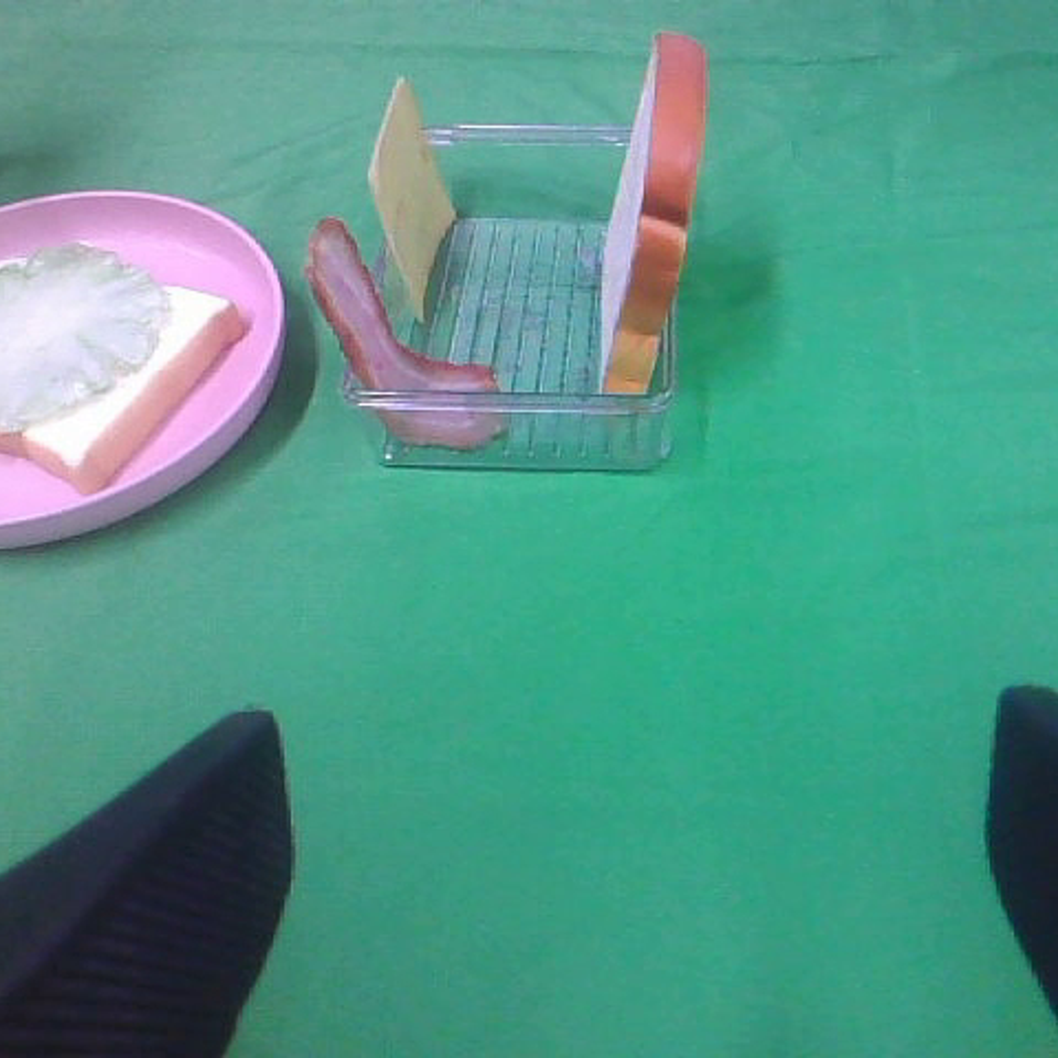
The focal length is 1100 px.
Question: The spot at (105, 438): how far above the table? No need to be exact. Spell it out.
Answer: Two centimetres.

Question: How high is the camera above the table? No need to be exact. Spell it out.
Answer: Thirty-five centimetres.

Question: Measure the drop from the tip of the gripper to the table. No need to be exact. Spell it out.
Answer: Twenty-four centimetres.

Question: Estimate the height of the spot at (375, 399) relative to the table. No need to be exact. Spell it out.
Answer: Four centimetres.

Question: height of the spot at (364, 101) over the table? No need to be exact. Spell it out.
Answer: Zero centimetres.

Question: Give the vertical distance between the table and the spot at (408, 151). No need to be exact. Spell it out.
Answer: Six centimetres.

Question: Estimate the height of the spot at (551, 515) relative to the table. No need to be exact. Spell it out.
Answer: Zero centimetres.

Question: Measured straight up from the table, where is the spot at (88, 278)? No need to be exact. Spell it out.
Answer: Two centimetres.

